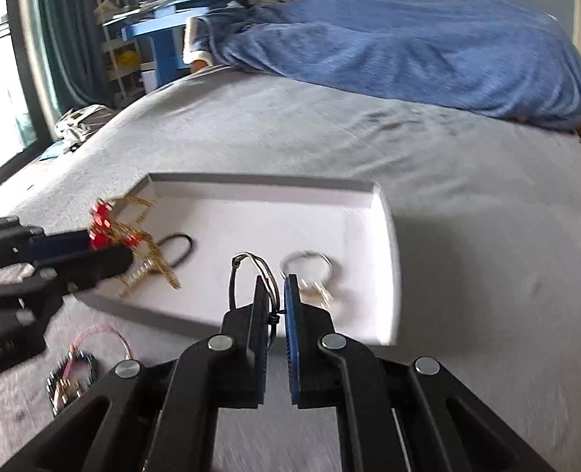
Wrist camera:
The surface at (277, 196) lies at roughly 13.5 inches from the camera.
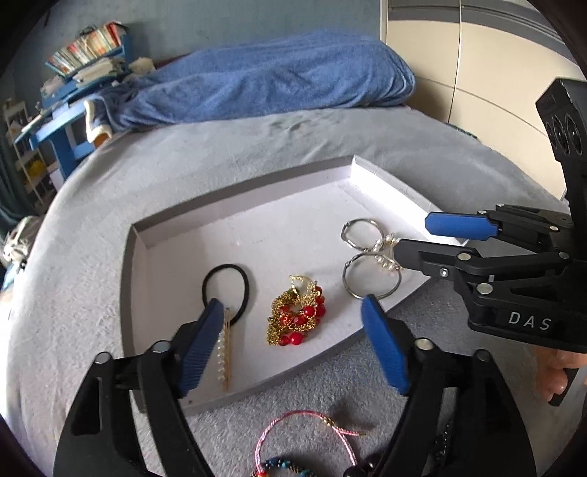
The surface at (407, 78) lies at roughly 27.2 inches from the camera.
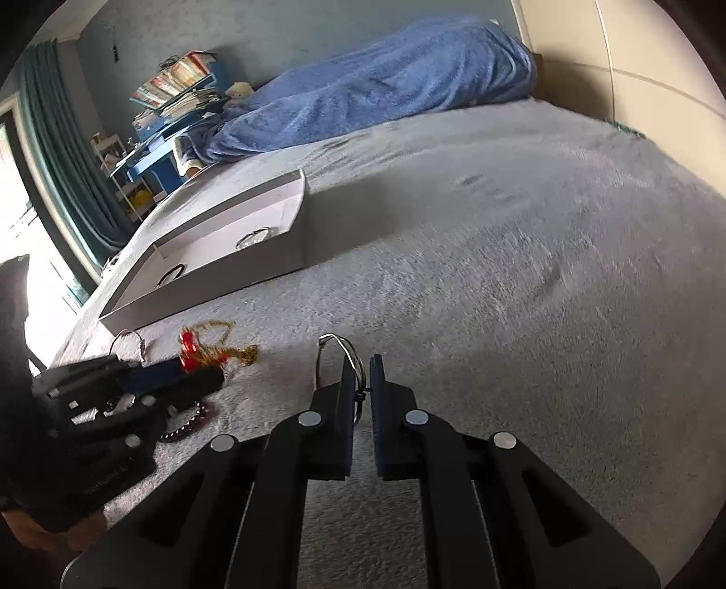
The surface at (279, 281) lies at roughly 9.0 inches from the camera.
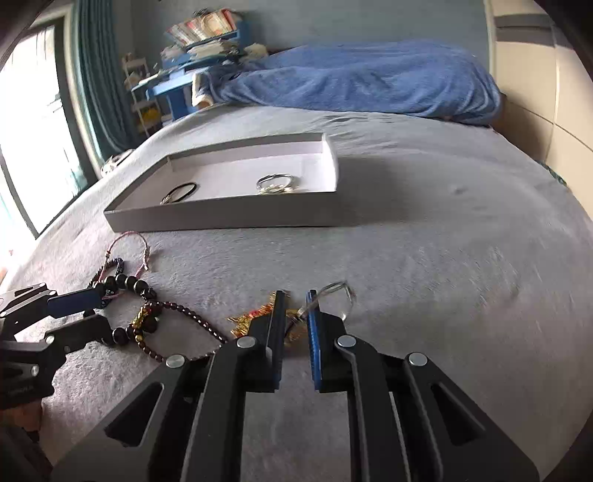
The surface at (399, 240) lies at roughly 7.5 inches from the camera.
